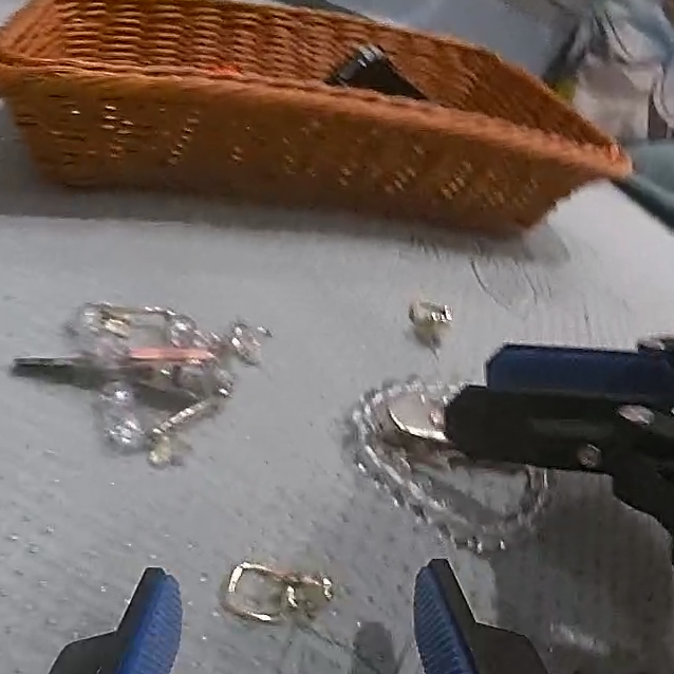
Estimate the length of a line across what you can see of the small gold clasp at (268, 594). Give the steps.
Physical span ~ 2.3 cm
Edge pixels: (224, 585), (325, 606)
Span in the image = sqrt((325 - 224)**2 + (606 - 585)**2) = 103 px
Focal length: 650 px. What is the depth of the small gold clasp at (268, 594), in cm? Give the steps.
Distance = focal length * physical span / span in the image = 650 * 2.3 / 103 = 14.5 cm
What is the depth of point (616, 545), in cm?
17.5
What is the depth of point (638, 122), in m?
0.464
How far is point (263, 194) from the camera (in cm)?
26.7
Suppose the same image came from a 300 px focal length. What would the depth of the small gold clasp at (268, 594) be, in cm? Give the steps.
Distance = focal length * physical span / span in the image = 300 * 2.3 / 103 = 6.7 cm
